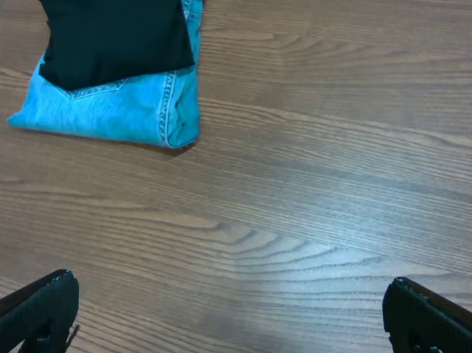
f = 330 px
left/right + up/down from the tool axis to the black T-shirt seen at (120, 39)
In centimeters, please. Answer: Left: 13.7 cm, then up: 4.7 cm.
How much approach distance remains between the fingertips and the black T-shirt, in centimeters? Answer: 35.1 cm.
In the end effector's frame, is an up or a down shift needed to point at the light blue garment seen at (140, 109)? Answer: Down.
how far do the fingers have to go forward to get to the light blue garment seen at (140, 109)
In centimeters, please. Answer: 32.6 cm.
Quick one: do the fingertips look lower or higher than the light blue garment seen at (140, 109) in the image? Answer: Lower.
